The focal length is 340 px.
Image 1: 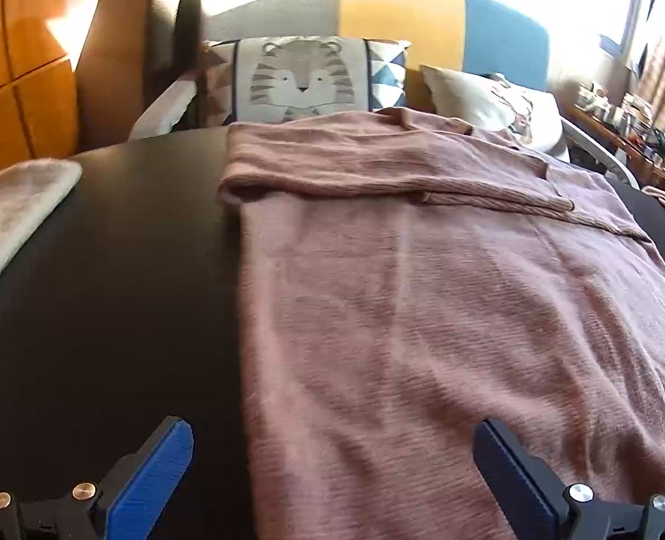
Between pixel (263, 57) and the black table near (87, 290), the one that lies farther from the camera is pixel (263, 57).
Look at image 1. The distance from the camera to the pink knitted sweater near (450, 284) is 20.8 cm.
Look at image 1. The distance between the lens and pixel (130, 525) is 5.5 cm.
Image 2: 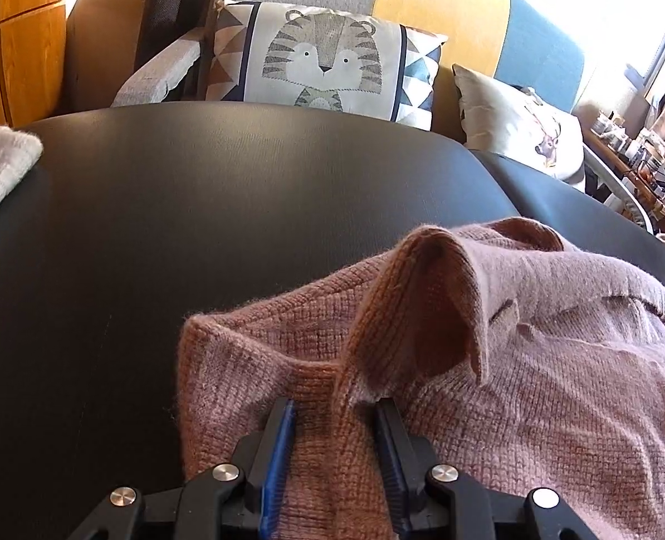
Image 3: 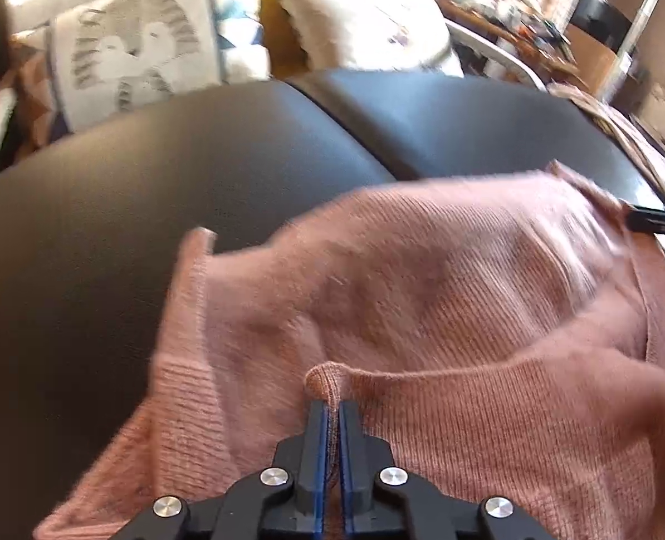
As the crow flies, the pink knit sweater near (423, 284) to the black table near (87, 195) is 23.3 cm.
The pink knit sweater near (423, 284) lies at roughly 14.8 cm from the camera.
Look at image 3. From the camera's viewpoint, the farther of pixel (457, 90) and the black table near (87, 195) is pixel (457, 90).
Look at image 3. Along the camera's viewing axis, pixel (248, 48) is 59.9 cm out.
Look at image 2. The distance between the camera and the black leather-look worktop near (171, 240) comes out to 17.6 cm.
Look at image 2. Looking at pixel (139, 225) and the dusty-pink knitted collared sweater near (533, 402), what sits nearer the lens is the dusty-pink knitted collared sweater near (533, 402).
